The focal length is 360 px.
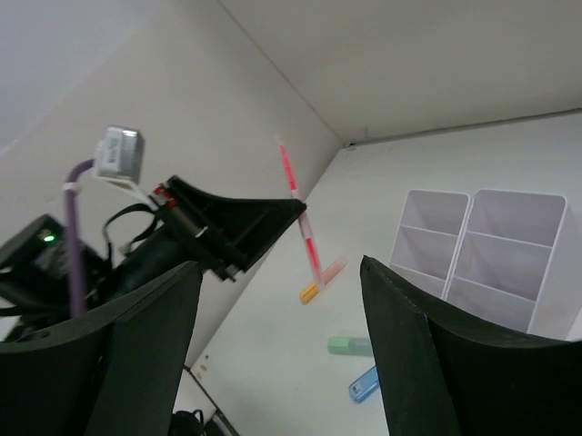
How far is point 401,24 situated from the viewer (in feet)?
2.058

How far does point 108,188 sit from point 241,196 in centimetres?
29.9

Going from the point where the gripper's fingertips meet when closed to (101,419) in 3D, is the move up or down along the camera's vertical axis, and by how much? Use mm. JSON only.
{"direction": "down", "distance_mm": 22}

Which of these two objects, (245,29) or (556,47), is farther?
(245,29)

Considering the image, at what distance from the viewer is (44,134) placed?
26.21 inches

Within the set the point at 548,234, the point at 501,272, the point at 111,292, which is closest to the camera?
the point at 111,292

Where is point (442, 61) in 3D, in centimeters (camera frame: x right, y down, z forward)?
(27.0, -28.8, 64.3)

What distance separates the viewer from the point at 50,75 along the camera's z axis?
0.669m

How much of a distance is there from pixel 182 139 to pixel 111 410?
795 mm

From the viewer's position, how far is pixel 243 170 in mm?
896

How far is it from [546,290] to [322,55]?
66.3 centimetres

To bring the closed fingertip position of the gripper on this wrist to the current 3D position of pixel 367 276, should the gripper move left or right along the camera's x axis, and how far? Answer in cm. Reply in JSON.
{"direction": "right", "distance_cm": 3.4}

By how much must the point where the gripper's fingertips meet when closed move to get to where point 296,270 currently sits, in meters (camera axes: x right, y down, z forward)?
(0.012, 0.090, 0.641)

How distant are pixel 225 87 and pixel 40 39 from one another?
366 mm

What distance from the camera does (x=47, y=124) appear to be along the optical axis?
2.195ft

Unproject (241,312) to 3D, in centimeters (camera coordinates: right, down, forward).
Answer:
(-11.8, 21.0, 82.7)

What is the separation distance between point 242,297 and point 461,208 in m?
0.570

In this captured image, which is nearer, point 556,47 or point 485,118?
point 556,47

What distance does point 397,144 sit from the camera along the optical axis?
0.834 metres

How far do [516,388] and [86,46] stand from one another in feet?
2.838

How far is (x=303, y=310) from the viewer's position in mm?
691

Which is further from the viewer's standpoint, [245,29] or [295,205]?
[245,29]

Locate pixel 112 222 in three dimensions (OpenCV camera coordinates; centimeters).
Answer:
(-37.1, 0.5, 73.4)

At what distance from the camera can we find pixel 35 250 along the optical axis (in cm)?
24.2

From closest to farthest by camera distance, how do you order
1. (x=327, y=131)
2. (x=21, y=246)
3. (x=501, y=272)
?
(x=21, y=246)
(x=501, y=272)
(x=327, y=131)

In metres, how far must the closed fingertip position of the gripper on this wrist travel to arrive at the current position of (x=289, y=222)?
0.176

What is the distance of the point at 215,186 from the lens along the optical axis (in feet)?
2.815
